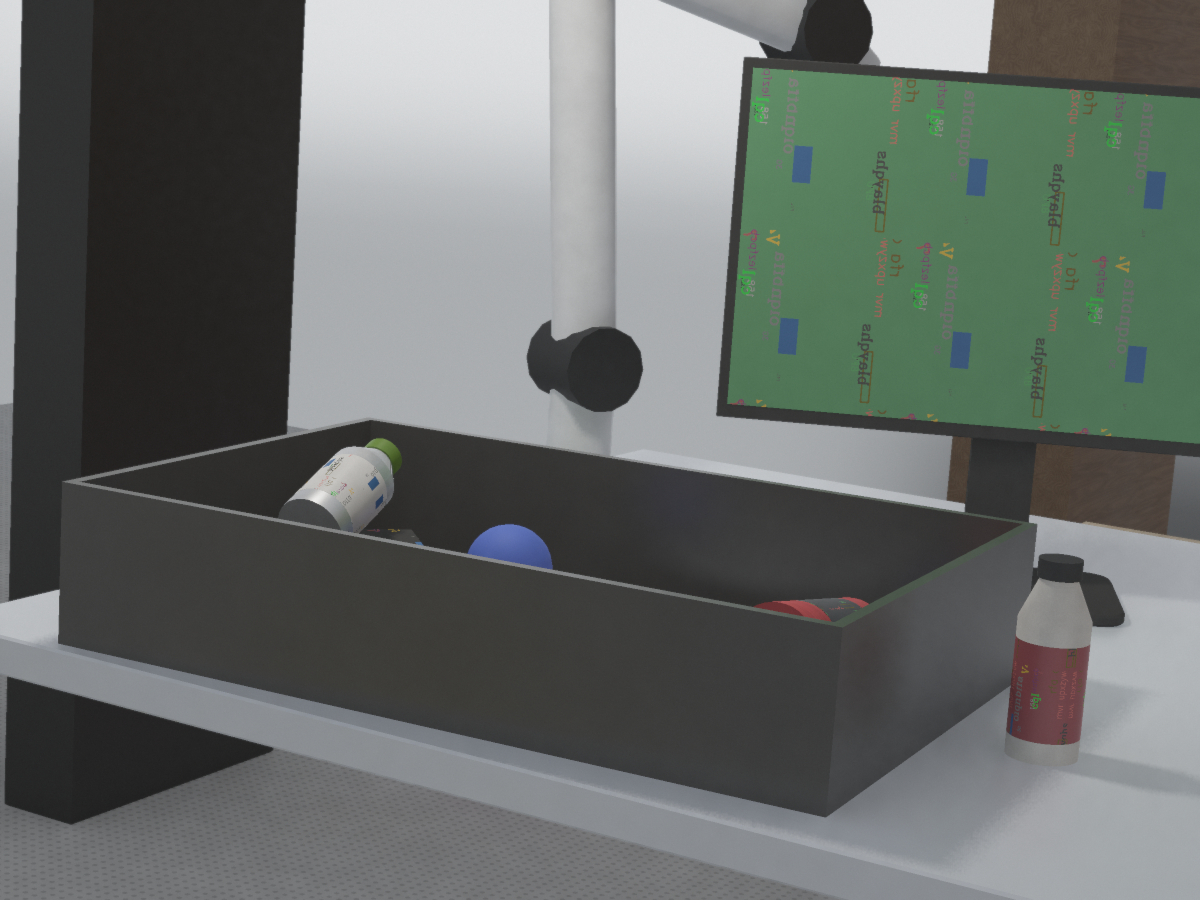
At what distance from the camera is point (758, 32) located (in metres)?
2.306

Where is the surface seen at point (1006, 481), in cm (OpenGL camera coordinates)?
(35.4, -2.7, -201.5)

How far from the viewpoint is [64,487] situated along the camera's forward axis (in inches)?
65.17

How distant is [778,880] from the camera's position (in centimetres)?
137.8

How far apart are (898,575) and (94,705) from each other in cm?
229.5

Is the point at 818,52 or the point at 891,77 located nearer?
the point at 891,77

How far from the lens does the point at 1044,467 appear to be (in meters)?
3.892

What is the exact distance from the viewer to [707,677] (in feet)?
4.712

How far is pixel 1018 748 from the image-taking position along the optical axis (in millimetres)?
1551

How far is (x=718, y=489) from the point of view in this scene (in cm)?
185.1

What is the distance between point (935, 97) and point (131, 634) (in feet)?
2.673

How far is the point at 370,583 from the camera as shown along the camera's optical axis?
1.544 m

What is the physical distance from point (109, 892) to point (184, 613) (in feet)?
6.674

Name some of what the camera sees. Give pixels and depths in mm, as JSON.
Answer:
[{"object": "bottle", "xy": [347, 488], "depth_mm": 1660}]

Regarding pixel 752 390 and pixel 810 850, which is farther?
pixel 752 390

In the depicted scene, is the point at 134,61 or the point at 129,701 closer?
the point at 129,701

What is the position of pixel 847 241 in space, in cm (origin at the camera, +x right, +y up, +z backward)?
(21.3, 17.9, -198.6)

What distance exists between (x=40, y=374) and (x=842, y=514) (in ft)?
7.211
